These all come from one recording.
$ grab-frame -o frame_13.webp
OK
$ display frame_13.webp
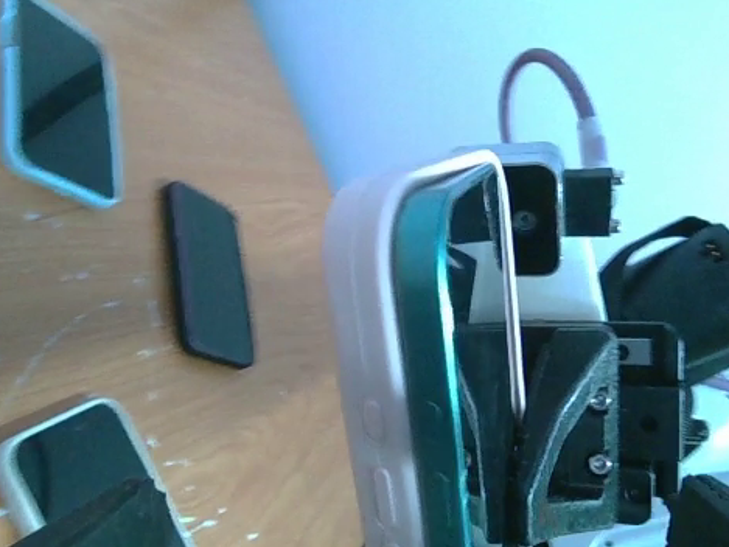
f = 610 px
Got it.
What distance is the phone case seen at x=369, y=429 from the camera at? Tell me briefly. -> Close to 9.8 cm.
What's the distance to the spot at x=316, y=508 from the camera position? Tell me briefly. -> 49.1 cm or so.
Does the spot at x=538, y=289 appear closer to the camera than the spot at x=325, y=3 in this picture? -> Yep
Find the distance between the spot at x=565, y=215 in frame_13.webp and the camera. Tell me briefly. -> The camera is 20.5 cm from the spot at x=565, y=215 in frame_13.webp.
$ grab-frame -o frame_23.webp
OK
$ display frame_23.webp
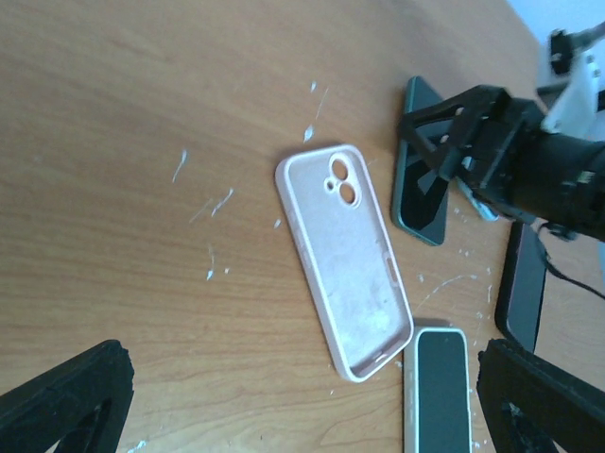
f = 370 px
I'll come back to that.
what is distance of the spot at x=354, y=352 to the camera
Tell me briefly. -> Depth: 24.7 cm.
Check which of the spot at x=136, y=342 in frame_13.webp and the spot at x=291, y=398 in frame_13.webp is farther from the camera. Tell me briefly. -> The spot at x=291, y=398 in frame_13.webp is deeper.
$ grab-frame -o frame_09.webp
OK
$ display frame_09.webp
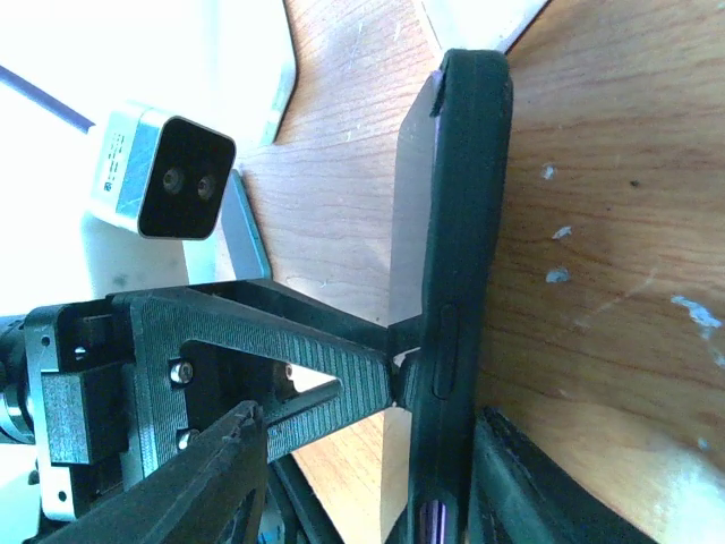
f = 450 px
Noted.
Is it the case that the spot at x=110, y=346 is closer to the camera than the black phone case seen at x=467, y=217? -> Nope
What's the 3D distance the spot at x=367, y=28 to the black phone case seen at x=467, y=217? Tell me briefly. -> It's about 15.5 cm.
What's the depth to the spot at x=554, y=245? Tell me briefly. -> Close to 11.5 cm.
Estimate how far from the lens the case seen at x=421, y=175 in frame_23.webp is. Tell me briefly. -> The camera is 31.8 cm from the case seen at x=421, y=175 in frame_23.webp.
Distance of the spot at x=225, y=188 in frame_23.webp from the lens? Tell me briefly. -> 20.8 cm or so.
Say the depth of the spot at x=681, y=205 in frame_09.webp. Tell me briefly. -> Close to 8.8 cm.
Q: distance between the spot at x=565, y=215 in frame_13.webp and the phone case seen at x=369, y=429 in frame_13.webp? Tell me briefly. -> Straight line: 13.5 cm.
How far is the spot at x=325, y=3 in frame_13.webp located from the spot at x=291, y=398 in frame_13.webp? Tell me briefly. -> Straight line: 58.5 cm.
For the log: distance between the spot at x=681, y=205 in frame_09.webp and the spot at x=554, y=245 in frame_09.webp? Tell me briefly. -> My estimate is 3.1 cm.
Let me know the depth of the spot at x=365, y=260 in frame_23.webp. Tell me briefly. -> 26.7 cm or so.
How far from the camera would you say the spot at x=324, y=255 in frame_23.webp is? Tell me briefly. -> I'd estimate 24.3 cm.
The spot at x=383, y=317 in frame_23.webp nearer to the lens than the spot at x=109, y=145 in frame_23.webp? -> Nope
